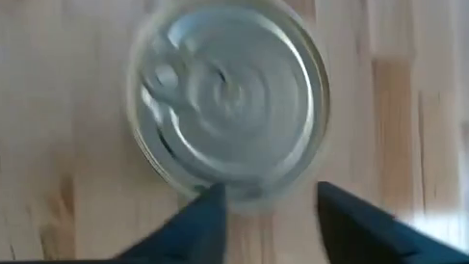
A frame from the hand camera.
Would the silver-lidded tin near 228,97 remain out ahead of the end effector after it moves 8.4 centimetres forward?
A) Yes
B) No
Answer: B)
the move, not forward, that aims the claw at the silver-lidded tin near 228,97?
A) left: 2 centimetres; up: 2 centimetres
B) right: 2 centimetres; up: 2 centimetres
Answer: A)
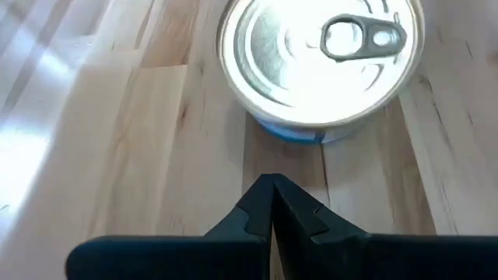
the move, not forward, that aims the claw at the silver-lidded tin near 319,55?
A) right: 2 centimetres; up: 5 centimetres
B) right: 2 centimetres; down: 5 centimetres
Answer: A)
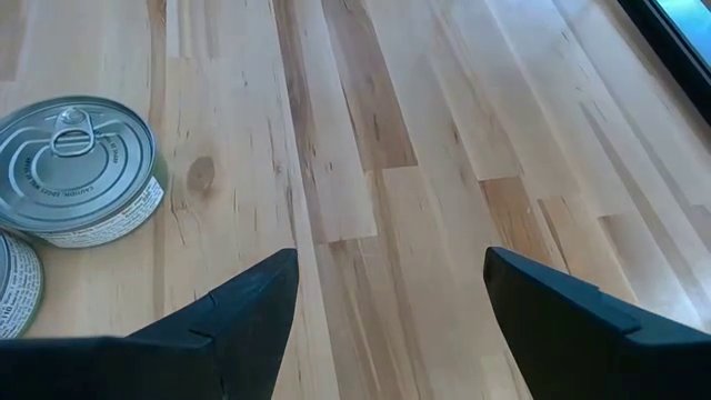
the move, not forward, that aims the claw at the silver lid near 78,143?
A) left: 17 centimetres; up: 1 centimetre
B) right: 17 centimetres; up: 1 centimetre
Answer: A)
